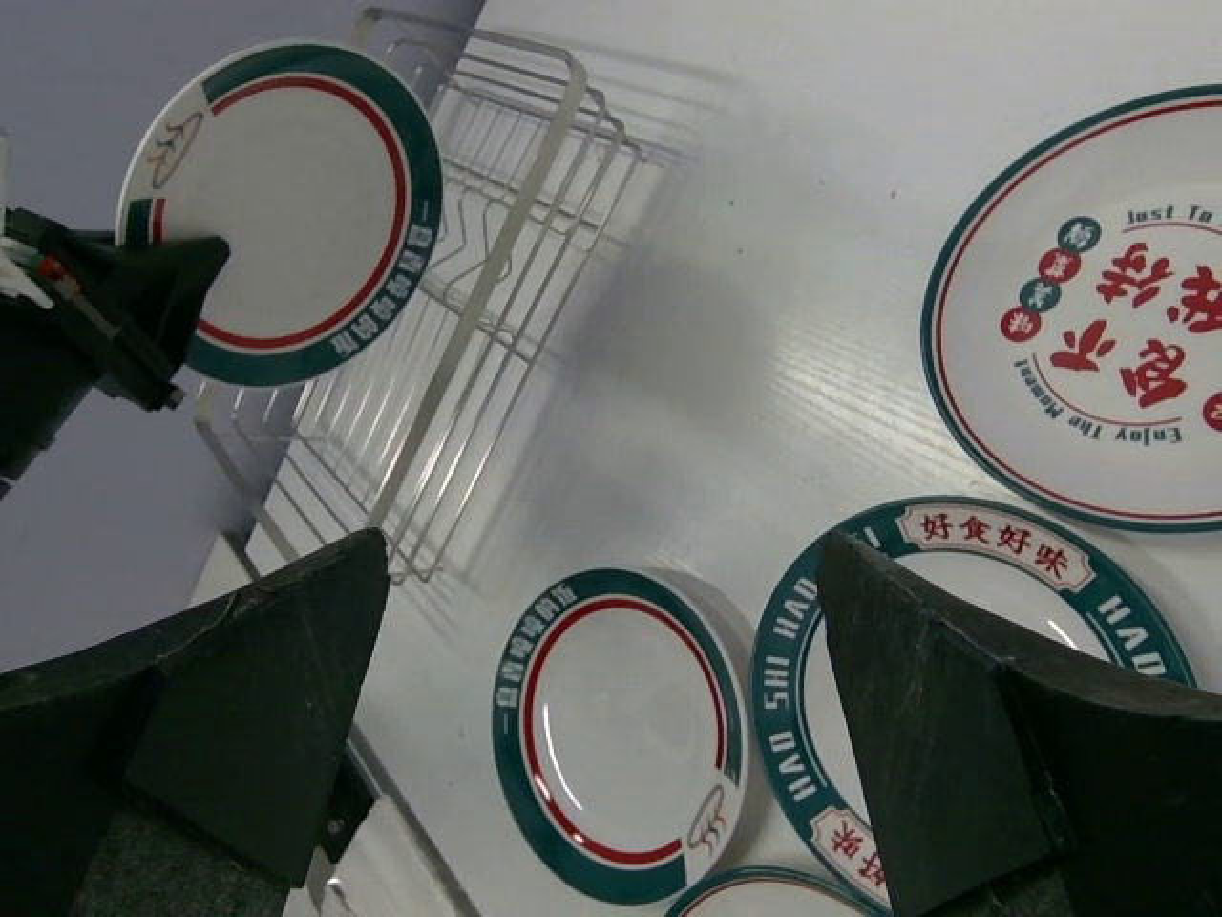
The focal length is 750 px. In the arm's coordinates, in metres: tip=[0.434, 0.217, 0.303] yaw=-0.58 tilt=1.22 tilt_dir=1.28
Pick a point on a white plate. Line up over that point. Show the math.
White plate: at (294, 151)
Spot straight below the gripper: (968, 605)
Offset right in the image ≈ -0.266 m
Offset up in the image ≈ 0.240 m
Image right, in the arm's axes = (cos(yaw), sin(yaw)) = (cos(-0.58), sin(-0.58)) = (0.836, -0.548)
Image up, in the arm's axes = (-sin(yaw), cos(yaw)) = (0.548, 0.836)
Move = offset right × image right + offset up × image up = -0.266 × (0.836, -0.548) + 0.240 × (0.548, 0.836) = (-0.091, 0.346) m
Goal = tip + move = (0.434, 0.217) + (-0.091, 0.346) = (0.343, 0.563) m
Distance to move = √((-0.091)² + 0.346²) = 0.358 m
Already lined up (within 0.02 m)? 0.358 ≥ 0.02, so no
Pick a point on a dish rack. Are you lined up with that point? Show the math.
Dish rack: at (468, 316)
Spot straight below the gripper: (968, 605)
Offset right in the image ≈ -0.257 m
Offset up in the image ≈ 0.184 m
Image right, in the arm's axes = (cos(yaw), sin(yaw)) = (cos(-0.58), sin(-0.58)) = (0.836, -0.548)
Image up, in the arm's axes = (-sin(yaw), cos(yaw)) = (0.548, 0.836)
Move = offset right × image right + offset up × image up = -0.257 × (0.836, -0.548) + 0.184 × (0.548, 0.836) = (-0.114, 0.295) m
Goal = tip + move = (0.434, 0.217) + (-0.114, 0.295) = (0.320, 0.512) m
Distance to move = √((-0.114)² + 0.295²) = 0.316 m
Lined up (within 0.02 m)? 0.316 ≥ 0.02, so no
